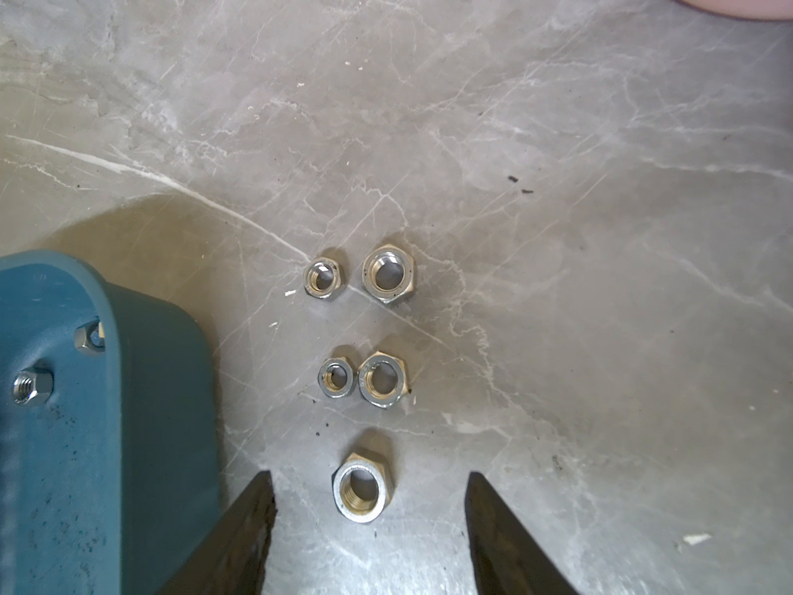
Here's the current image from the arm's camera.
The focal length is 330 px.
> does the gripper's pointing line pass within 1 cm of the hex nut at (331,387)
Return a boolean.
false
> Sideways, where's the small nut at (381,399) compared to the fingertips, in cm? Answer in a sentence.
It's 0.7 cm right.
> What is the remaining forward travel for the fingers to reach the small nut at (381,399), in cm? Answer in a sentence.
I'd say 5.0 cm.
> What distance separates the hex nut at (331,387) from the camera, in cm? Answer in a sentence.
It's 15.7 cm away.
